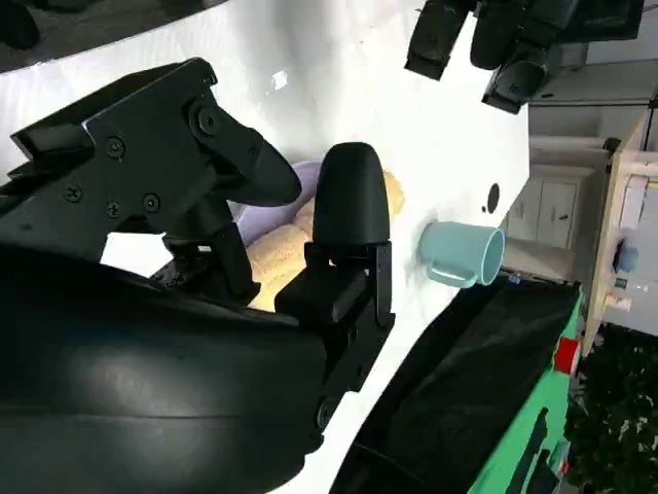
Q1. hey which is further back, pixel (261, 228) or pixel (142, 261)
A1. pixel (261, 228)

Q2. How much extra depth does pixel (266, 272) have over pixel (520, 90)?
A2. approx. 0.087 m

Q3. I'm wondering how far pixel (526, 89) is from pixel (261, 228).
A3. approx. 0.218 m

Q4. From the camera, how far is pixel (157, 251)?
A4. approx. 0.292 m

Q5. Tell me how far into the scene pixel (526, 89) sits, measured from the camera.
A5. approx. 0.222 m

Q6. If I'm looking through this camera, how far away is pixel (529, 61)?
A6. approx. 0.213 m

